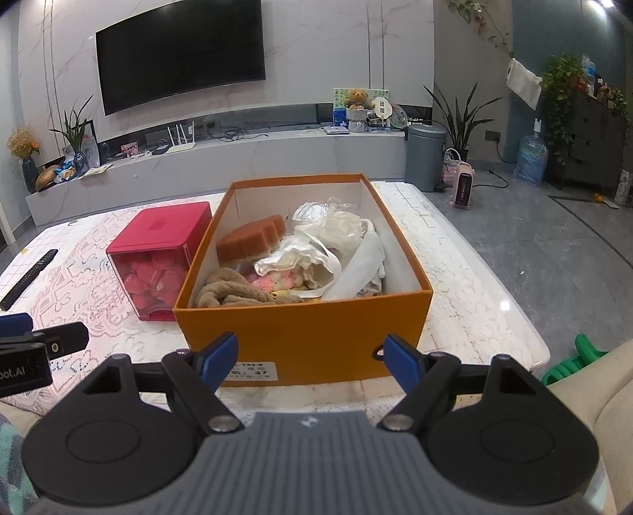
Operator: How far are the brown sponge located at (253, 239) and the open orange shoe box located at (300, 337) from each other? Answer in cm.
Robot: 14.3 centimeters
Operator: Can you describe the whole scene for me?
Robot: This is a living room with a table in front of the camera, holding an open orange box full of mixed soft-looking items, a red container and a black remote-like object. Behind it are a wall-mounted television, a long ledge with small items on it, and several plants. Parts of a black gripper with blue tips fill the bottom of the view.
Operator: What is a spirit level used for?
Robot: A spirit level is used to check whether a surface is perfectly horizontal or vertical.
Operator: What's the distance to the open orange shoe box located at (300, 337) from the camera position? Answer in cm.
Robot: 22.9 centimeters
Operator: distance camera the red cube container located at (158, 257)
Answer in cm.
Robot: 30.0 centimeters
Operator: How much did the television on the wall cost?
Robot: I can't tell what the television cost from a photo.
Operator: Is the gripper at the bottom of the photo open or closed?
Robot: The gripper is open, with its two jaws spread well apart.
Operator: Determine the distance from point (178, 73) to the spot located at (233, 294). Answer in cm.
Robot: 188.6 centimeters
